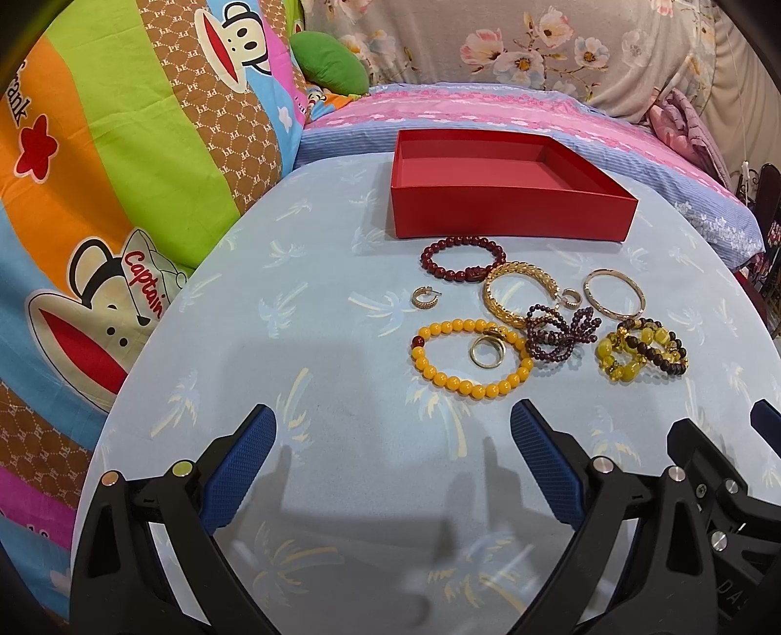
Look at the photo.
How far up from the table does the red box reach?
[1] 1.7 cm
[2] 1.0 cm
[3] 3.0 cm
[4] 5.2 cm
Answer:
4
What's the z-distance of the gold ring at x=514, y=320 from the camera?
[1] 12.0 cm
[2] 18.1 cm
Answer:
2
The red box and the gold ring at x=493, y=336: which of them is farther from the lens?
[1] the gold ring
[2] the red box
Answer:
2
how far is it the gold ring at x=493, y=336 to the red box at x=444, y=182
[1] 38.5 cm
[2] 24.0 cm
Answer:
2
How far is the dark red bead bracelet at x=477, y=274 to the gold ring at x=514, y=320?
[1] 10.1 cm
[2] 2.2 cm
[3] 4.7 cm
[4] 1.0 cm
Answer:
3
